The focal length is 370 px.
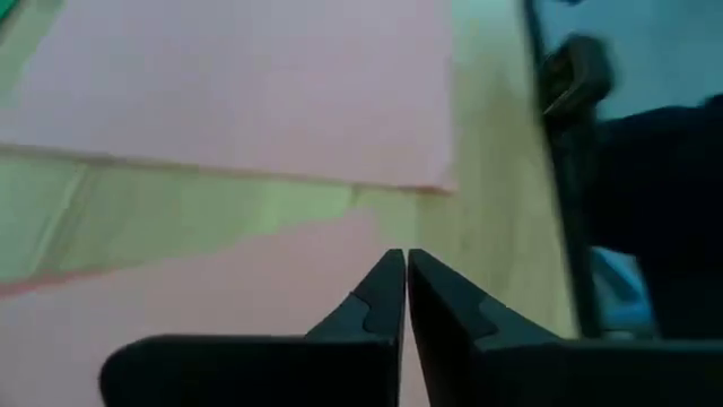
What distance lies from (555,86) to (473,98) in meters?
0.064

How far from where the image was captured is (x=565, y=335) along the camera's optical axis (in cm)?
22.1

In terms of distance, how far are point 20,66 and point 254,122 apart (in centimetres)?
17.7

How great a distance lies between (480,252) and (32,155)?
0.981ft

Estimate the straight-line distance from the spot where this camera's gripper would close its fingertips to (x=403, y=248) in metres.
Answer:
0.126

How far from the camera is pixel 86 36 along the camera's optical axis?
0.286m

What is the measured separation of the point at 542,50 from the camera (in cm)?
33.3

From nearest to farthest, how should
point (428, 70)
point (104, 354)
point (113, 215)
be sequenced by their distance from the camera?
1. point (104, 354)
2. point (113, 215)
3. point (428, 70)

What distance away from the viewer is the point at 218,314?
0.675 ft

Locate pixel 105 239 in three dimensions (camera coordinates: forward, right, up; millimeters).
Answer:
(217, -155, -19)

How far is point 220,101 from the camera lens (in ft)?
0.890

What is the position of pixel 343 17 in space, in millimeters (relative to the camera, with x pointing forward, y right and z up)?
(329, -19, 172)

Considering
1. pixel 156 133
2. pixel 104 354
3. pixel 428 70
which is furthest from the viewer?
pixel 428 70

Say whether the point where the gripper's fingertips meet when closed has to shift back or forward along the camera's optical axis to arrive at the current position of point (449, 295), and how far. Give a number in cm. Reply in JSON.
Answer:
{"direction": "back", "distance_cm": 3.5}

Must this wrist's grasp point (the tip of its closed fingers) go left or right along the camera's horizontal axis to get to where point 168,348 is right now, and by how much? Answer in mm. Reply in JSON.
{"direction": "left", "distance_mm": 29}

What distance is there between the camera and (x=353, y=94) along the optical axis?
0.287 m

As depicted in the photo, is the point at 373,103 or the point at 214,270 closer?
the point at 214,270

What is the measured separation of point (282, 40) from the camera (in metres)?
0.308

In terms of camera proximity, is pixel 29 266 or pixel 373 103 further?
pixel 373 103

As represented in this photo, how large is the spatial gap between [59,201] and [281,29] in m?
0.210

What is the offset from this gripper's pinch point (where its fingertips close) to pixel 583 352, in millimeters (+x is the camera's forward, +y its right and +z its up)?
(-75, 11, 5)

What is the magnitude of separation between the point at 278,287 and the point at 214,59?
193mm

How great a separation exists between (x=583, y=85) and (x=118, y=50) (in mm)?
353

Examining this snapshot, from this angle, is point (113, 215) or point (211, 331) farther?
point (113, 215)

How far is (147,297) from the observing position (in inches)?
8.09

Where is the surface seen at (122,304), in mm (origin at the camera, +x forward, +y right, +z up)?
(203, -135, -54)

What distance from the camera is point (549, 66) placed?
302 millimetres
